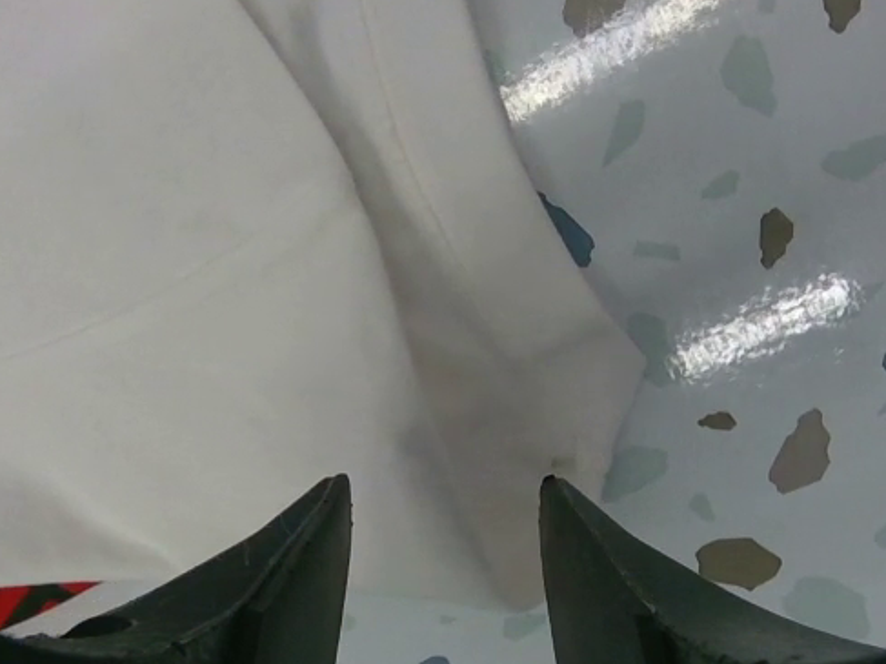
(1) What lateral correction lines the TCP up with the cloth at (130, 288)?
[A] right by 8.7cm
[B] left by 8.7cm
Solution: [B] left by 8.7cm
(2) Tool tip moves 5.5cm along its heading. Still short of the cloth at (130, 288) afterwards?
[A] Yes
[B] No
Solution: [A] Yes
